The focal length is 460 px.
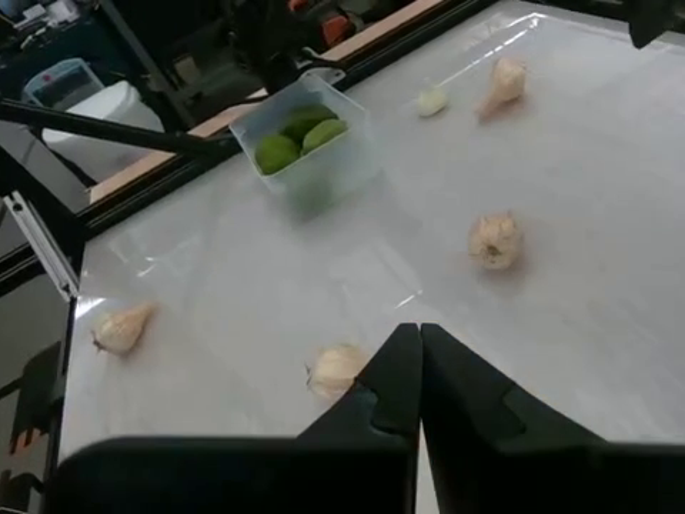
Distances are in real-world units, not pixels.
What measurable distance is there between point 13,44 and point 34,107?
2382mm

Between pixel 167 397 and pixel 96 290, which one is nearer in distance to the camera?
pixel 167 397

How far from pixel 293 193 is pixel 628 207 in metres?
0.30

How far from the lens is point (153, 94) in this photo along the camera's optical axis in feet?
8.11

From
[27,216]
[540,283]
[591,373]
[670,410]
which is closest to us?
[670,410]

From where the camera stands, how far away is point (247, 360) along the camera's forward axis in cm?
38.9

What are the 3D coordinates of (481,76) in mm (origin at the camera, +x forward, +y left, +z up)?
(553, -169, 219)

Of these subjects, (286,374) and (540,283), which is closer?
(540,283)

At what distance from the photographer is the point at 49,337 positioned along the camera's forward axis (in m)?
2.16

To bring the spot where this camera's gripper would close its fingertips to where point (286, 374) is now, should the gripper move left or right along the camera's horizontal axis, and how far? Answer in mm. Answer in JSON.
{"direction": "left", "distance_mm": 62}

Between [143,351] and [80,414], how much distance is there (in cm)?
7.1

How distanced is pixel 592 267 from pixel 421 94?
0.32 m

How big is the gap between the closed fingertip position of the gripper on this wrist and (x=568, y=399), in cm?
20.2

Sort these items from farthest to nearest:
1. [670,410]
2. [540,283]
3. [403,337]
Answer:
[540,283] → [670,410] → [403,337]

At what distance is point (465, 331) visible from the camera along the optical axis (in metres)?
0.32

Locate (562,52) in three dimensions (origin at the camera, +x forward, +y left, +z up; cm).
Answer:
(51.8, -25.6, 23.8)

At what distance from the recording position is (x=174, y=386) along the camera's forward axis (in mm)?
403

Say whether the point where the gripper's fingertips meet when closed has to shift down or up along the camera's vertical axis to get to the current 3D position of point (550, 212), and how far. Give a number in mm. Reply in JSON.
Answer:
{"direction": "up", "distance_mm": 56}

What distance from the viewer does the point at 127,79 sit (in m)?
2.38

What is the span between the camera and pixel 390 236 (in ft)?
1.39

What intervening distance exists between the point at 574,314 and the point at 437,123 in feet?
0.97

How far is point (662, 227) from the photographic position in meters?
0.31

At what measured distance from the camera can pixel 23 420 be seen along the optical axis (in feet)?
6.02

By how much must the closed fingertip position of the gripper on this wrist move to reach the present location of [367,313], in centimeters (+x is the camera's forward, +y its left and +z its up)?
(26.3, -0.1, -2.6)

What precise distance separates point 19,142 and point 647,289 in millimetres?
4359

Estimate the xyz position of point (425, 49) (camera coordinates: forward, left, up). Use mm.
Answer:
(662, -121, 299)

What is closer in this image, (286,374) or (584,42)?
(286,374)
